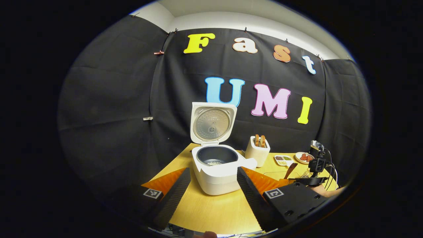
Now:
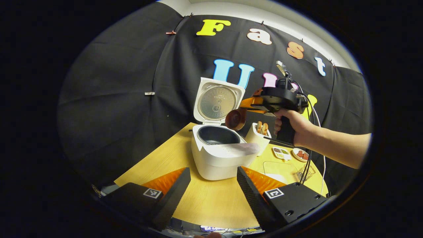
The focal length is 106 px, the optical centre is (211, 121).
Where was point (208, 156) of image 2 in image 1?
[208, 176]
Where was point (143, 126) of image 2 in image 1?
[146, 149]
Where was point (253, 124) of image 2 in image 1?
[251, 137]
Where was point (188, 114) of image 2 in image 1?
[188, 136]
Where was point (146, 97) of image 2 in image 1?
[145, 123]
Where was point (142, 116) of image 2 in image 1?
[144, 139]
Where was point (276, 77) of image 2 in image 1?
[268, 87]
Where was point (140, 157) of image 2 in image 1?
[147, 178]
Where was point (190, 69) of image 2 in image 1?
[183, 90]
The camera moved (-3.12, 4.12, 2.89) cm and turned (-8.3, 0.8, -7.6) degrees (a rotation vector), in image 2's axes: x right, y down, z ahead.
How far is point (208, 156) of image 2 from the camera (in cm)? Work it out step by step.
Match in image 1: (208, 176)
Lens distortion: too large to triangulate
Depth by eye ≈ 30.3 cm
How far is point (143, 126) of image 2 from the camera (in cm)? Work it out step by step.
Match in image 1: (146, 149)
Lens distortion: too large to triangulate
Depth by eye ≈ 81.1 cm
